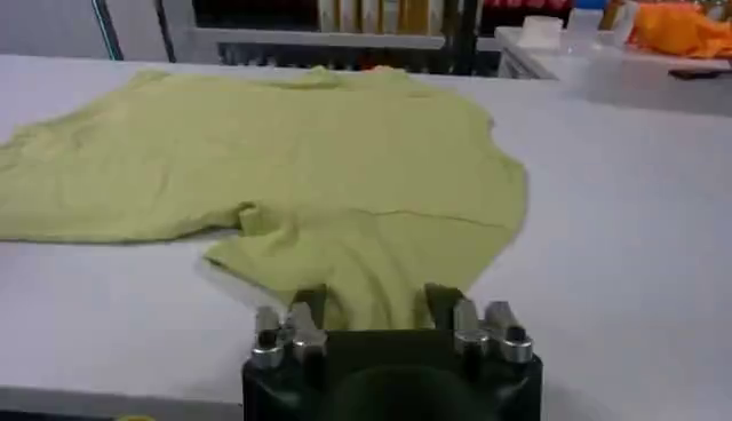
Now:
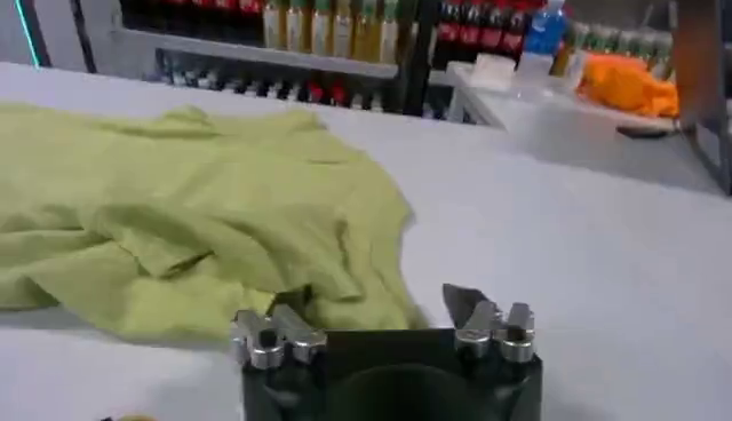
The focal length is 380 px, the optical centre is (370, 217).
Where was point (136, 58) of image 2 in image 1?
[206, 53]
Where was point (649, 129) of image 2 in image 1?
[703, 70]
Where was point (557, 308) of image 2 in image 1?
[621, 198]
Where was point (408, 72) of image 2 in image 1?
[455, 42]
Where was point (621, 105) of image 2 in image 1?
[673, 51]
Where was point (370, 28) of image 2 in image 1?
[416, 1]
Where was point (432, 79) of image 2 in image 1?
[480, 46]
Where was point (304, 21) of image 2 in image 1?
[356, 2]
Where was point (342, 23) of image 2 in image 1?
[391, 0]
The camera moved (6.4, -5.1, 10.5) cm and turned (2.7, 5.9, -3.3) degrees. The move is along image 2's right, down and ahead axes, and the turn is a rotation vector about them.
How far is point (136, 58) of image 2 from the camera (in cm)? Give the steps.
In image 1: (206, 53)
Lens distortion: small
Without the rotation = (206, 53) rotated by (-2.7, -5.9, 3.3) degrees = (171, 56)
Parallax in x = 171 - 136 = 35 px
Pixels from centre = 171 - 370 = -199 px
Depth = (focal length * move right - pixels from centre * move ahead) / parallax = (380 * 6.4 - (-199) * 10.5) / 35 = (2432 - (-2089.5)) / 35 = 4521.5 / 35 = 129.2 cm
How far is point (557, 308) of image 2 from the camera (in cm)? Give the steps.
In image 1: (621, 198)
Lens distortion: small
Without the rotation = (621, 198) rotated by (-2.7, -5.9, 3.3) degrees = (568, 229)
Parallax in y = 229 - 308 = -79 px
Pixels from centre = 229 - 217 = 12 px
Depth = (focal length * move down - pixels from centre * move ahead) / parallax = (380 * (-5.1) - 12 * 10.5) / (-79) = (-1938 - 126) / (-79) = -2064 / (-79) = 26.1 cm
